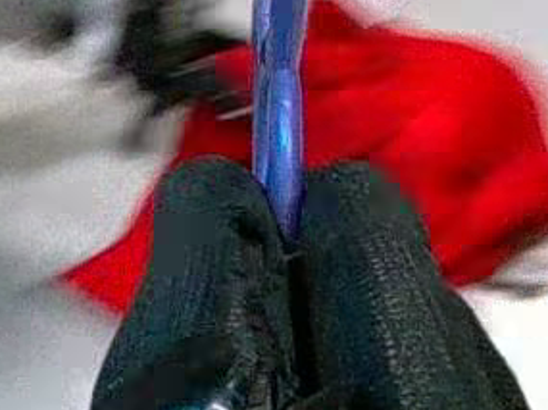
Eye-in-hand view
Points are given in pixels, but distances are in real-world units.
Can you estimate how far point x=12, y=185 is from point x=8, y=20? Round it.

About 18 cm

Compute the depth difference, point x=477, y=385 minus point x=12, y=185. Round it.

About -43 cm

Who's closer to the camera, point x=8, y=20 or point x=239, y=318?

Point x=239, y=318

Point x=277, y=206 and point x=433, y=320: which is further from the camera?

Point x=277, y=206

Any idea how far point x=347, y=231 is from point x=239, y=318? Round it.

About 2 cm

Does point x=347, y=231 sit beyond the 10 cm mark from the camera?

No

